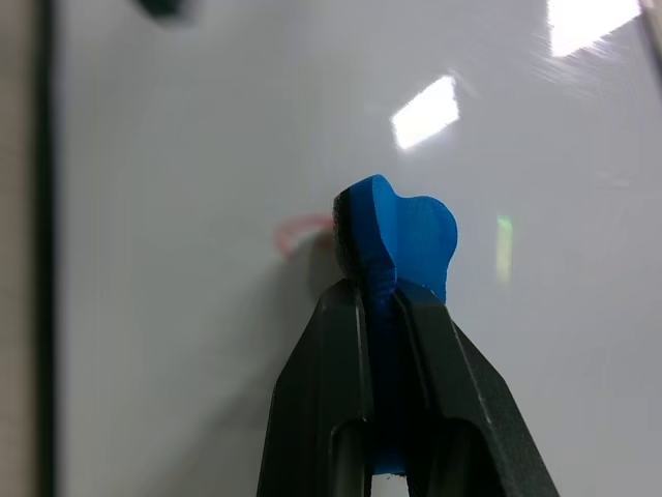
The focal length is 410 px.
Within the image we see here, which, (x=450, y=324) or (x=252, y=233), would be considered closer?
(x=450, y=324)

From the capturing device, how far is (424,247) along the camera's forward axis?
10.1 cm

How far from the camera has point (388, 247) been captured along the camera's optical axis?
0.300 ft

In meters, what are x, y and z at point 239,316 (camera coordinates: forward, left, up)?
(0.102, 0.022, -0.017)

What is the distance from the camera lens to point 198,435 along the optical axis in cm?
9.0

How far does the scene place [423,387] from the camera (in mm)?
62

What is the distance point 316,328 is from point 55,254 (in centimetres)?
7.1

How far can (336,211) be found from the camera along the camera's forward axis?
100 mm

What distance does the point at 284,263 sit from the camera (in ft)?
0.36

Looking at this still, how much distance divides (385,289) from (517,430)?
0.114 ft

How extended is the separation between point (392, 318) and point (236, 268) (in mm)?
45

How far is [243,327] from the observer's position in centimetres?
10.1

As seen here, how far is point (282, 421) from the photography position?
60 millimetres

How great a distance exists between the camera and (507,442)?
0.188 feet

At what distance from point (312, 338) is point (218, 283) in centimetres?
4.2

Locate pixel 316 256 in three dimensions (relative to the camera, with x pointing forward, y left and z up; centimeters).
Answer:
(11.1, 0.3, -0.2)

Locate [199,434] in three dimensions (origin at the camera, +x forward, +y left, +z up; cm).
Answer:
(9.0, 2.8, -4.2)

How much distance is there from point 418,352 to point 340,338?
13 mm

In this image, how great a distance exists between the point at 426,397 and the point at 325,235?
0.198 feet

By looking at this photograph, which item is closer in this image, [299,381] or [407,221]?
[299,381]

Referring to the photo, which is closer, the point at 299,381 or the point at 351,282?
the point at 299,381
